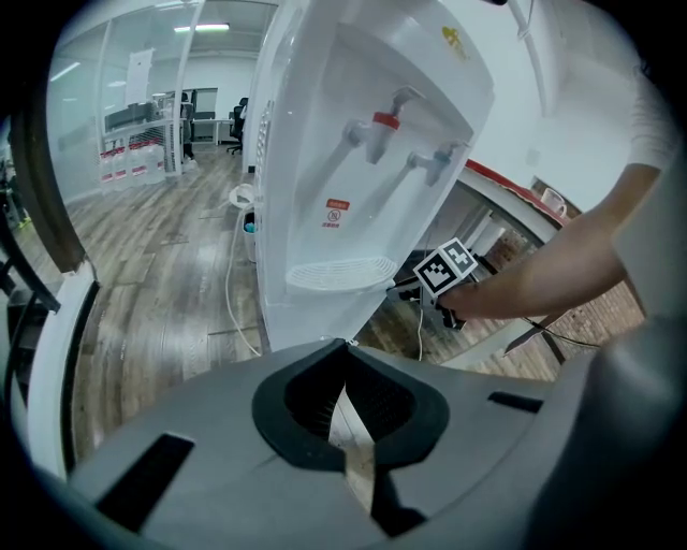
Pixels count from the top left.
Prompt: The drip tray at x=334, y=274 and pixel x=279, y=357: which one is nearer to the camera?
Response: Pixel x=279, y=357 is nearer.

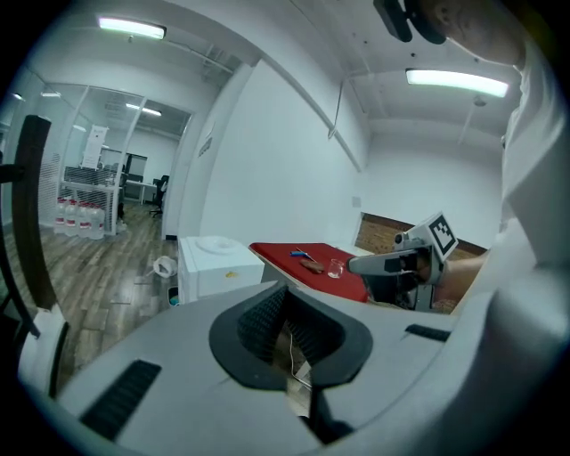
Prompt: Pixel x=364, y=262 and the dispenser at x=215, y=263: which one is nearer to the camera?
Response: Pixel x=364, y=262 is nearer.

